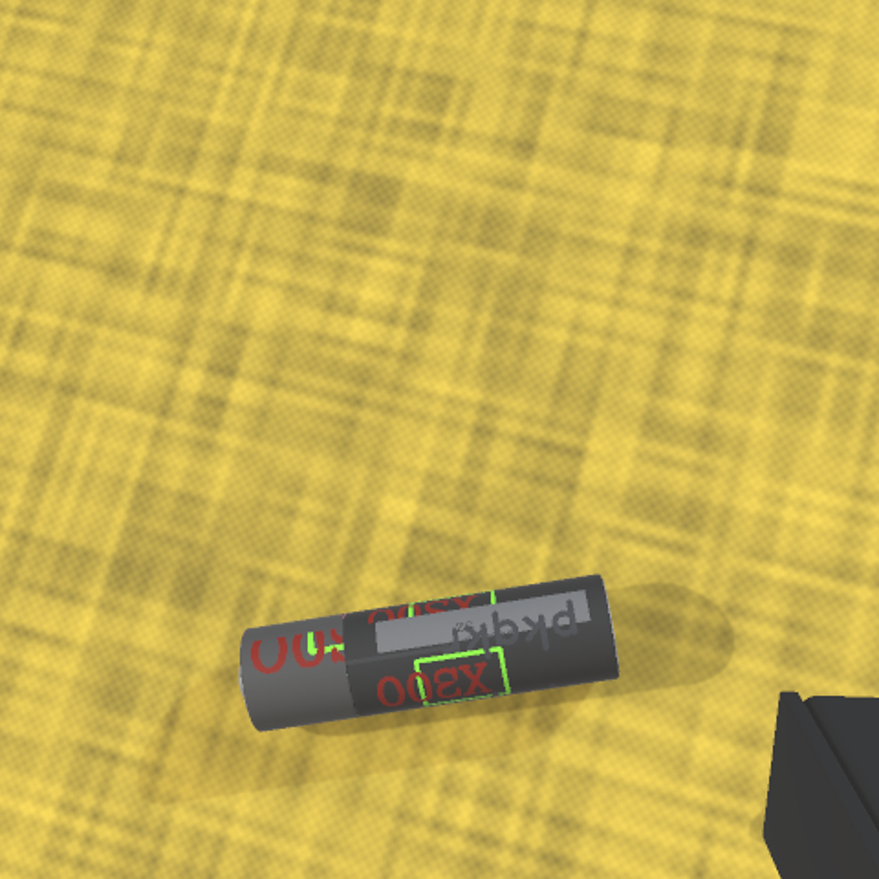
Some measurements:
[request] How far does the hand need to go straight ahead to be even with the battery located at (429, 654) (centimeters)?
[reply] 6.0 centimeters
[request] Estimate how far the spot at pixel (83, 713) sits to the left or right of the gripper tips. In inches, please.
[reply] left by 1.5 inches
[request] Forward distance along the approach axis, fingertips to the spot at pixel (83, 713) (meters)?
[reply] 0.074 meters
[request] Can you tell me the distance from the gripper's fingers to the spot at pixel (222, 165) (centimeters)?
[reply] 12.4 centimeters
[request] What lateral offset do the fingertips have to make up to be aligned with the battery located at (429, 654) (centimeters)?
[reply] right by 1.3 centimeters
